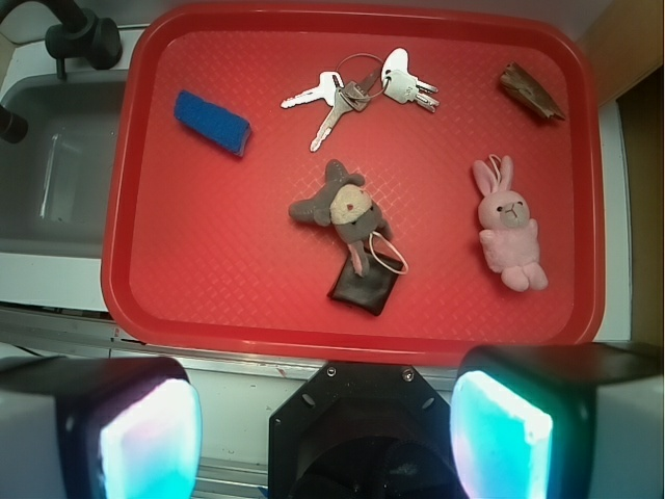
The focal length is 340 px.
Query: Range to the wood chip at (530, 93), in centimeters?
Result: 25.9 centimeters
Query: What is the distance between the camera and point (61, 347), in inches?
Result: 11.2 inches
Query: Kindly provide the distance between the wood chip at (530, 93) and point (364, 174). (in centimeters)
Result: 14.8 centimeters
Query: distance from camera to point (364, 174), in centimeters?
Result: 26.6 centimeters
